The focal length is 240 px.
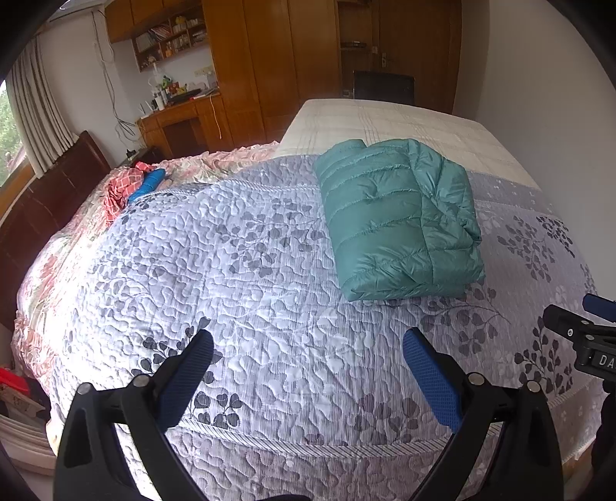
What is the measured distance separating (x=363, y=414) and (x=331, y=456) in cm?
6.4

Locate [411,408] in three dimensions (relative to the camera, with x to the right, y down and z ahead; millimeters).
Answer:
(124, 175, 223)

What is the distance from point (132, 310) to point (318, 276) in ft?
1.005

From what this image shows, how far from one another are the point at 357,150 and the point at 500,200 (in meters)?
0.407

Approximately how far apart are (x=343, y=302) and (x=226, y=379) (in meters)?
0.191

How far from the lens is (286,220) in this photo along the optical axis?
42.8 cm

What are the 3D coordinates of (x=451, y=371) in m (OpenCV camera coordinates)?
(0.054, 0.041, 0.070)

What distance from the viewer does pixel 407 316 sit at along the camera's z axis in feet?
0.972

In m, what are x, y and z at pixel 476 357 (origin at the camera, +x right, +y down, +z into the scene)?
(0.234, 0.133, 0.247)

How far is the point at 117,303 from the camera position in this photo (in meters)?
0.291

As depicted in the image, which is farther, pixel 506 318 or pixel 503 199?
pixel 503 199

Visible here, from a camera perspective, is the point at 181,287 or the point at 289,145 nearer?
the point at 181,287

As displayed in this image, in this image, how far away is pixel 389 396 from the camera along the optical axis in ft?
0.777

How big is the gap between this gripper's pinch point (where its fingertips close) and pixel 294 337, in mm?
180

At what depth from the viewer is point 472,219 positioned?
0.255 meters

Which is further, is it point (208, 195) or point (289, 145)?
point (289, 145)

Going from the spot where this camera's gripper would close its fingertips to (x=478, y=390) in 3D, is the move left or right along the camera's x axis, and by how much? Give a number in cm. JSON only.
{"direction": "right", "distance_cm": 5.9}

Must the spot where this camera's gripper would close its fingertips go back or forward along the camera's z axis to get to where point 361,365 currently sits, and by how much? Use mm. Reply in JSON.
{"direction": "forward", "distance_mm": 135}

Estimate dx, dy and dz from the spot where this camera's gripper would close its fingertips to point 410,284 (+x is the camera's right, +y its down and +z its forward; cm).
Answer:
(12.1, -0.8, 12.9)

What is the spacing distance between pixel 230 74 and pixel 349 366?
2.218 m

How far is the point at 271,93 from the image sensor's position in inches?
63.80

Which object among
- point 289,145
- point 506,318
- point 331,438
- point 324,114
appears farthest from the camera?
point 324,114

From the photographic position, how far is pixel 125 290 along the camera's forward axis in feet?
1.003

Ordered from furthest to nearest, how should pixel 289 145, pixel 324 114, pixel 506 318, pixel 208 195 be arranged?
pixel 324 114 > pixel 289 145 > pixel 208 195 > pixel 506 318

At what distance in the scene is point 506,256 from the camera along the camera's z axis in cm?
34.1

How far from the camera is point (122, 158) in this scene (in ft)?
5.521

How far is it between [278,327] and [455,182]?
0.339m
